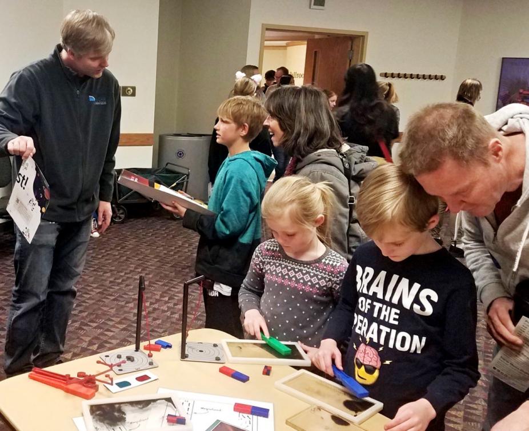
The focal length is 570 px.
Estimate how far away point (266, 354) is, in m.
1.527
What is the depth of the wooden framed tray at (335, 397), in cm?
132.8
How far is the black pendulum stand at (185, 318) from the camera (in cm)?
147.9
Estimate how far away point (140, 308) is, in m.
1.484
